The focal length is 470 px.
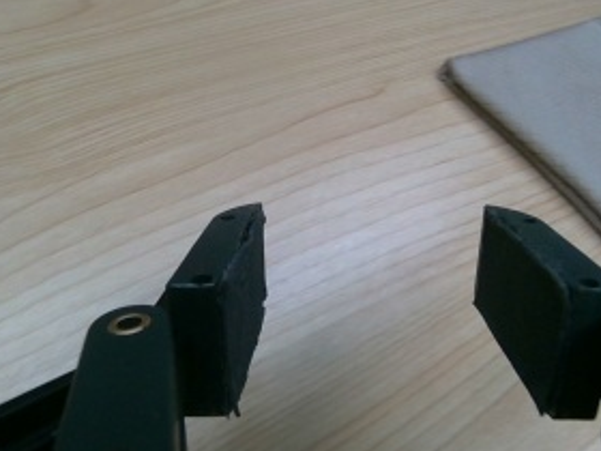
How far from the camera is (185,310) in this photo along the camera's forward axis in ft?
0.233

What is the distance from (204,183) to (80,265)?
1.74 inches

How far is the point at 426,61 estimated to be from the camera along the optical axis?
0.207m

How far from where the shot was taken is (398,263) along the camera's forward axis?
14.5 cm

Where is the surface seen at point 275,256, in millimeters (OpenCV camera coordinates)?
(-7, 9, 142)

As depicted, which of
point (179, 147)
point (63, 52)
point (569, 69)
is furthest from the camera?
point (569, 69)

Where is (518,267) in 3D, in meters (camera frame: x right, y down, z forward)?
(0.038, 0.007, 0.079)

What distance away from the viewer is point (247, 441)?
11.2cm

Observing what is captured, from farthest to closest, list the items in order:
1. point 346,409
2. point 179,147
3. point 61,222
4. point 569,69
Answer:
point 569,69 → point 179,147 → point 61,222 → point 346,409

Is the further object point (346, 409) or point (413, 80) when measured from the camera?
point (413, 80)

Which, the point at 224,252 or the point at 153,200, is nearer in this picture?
the point at 224,252

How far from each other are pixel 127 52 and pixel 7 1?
59 mm

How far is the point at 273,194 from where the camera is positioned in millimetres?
154

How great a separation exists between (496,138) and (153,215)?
0.135 meters

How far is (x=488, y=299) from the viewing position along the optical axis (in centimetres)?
9.0

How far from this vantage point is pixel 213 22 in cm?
20.4

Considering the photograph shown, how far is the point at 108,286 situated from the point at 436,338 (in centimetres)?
9.3

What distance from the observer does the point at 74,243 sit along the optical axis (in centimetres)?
13.6

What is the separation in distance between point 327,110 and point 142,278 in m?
0.094

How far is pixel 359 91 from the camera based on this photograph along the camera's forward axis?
0.620 feet

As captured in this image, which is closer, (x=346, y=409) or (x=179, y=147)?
(x=346, y=409)

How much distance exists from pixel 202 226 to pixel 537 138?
13.8 centimetres

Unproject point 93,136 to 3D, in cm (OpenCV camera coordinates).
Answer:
(-7.0, -3.0, 15.9)
